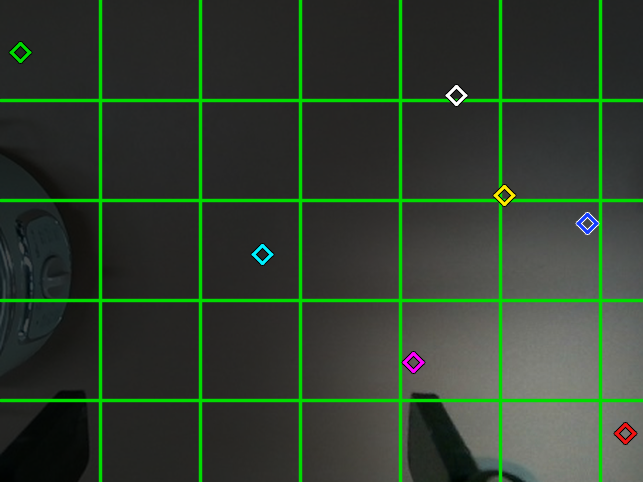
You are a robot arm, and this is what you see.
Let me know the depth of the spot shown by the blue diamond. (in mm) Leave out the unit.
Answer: 591
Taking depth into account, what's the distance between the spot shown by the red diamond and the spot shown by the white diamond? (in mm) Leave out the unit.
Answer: 410
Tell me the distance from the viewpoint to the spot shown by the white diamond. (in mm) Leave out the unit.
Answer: 567
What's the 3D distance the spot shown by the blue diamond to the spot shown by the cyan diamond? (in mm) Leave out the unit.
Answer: 342
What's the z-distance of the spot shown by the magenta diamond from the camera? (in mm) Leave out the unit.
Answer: 603
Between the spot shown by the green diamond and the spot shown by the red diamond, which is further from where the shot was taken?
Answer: spot shown by the red diamond
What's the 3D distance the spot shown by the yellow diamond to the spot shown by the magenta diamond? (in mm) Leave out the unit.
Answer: 202
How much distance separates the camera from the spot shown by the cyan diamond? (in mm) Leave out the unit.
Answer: 581
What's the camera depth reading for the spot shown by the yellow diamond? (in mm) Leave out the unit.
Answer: 583
